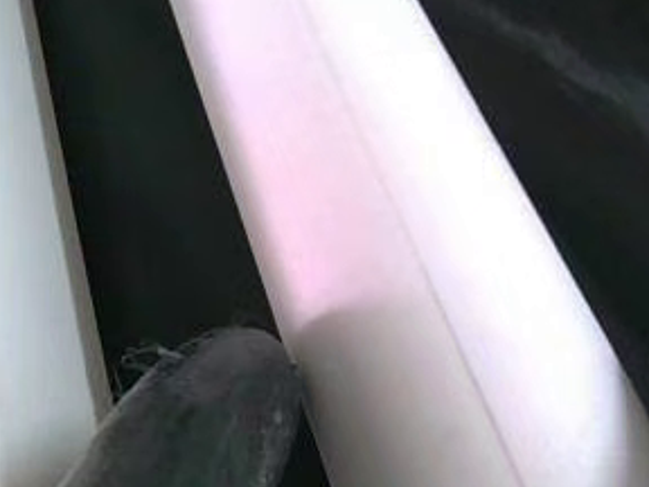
Operator: Please report the distance between the lens and point (203, 379).
(a) 13.2 centimetres (b) 8.4 centimetres
Robot: (b) 8.4 centimetres
Operator: Estimate depth: point (569, 397).
(a) 2.7 centimetres (b) 8.9 centimetres (c) 5.9 centimetres (d) 4.0 centimetres
Robot: (b) 8.9 centimetres
Operator: Find the depth of point (343, 170).
(a) 16.7 centimetres (b) 7.1 centimetres (c) 10.9 centimetres
Robot: (c) 10.9 centimetres
Operator: distance camera point (330, 352)
(a) 4.1 centimetres (b) 6.5 centimetres (c) 16.8 centimetres (d) 10.5 centimetres
Robot: (d) 10.5 centimetres
Operator: Which one's further back, point (354, 147) or point (598, 440)?
(a) point (354, 147) (b) point (598, 440)
Robot: (a) point (354, 147)
Operator: For this image, determine the depth of point (438, 113).
(a) 55.6 centimetres (b) 32.6 centimetres (c) 11.2 centimetres (d) 19.1 centimetres
Robot: (c) 11.2 centimetres
